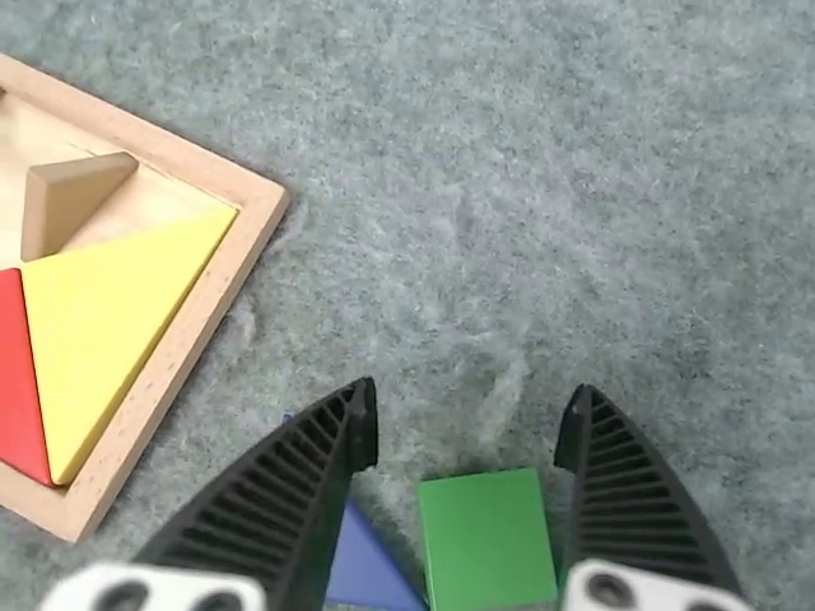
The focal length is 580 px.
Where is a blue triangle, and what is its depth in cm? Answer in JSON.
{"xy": [366, 578], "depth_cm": 17.1}
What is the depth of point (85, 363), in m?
0.186
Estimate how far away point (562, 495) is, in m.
0.182
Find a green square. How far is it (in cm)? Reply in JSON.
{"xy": [488, 554], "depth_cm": 17.0}
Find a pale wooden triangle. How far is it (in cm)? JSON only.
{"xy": [66, 191], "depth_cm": 19.0}
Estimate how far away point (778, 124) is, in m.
0.212
